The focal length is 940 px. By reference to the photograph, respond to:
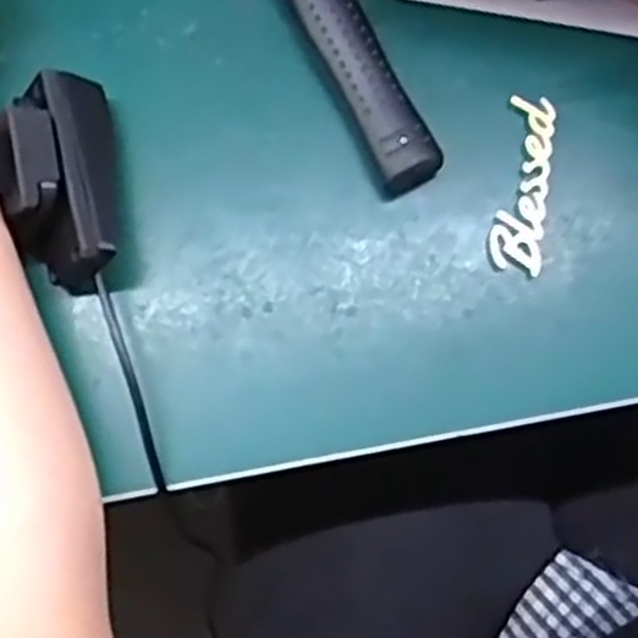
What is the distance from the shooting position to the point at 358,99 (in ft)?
1.120

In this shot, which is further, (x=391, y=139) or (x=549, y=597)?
(x=549, y=597)

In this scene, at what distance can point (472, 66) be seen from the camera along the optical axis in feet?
1.173

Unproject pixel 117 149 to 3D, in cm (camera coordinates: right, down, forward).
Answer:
(-7.5, -6.3, 34.6)

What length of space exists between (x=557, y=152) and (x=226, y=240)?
12.8 cm

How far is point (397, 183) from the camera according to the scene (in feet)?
1.111

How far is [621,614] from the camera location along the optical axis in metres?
0.413

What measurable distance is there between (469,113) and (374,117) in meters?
0.039

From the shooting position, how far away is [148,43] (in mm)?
358

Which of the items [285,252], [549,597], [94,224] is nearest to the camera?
[94,224]

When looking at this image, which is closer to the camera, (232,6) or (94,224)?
(94,224)

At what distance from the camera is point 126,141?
0.354 metres

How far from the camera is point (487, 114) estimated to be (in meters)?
0.354

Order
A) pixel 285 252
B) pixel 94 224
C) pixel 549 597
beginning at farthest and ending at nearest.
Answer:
1. pixel 549 597
2. pixel 285 252
3. pixel 94 224

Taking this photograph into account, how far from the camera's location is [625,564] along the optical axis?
45.3 cm

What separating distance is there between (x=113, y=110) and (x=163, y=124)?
1.9cm

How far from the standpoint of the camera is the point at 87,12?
1.178 ft

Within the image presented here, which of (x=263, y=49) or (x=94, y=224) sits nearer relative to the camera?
(x=94, y=224)

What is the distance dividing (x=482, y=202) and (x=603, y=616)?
0.189 m

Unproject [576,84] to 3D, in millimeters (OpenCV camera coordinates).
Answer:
(99, -90, 363)

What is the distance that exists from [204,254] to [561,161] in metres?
0.137

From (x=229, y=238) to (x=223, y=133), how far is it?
0.042m

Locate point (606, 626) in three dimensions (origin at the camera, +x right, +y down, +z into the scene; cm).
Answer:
(12.3, 13.1, 41.3)
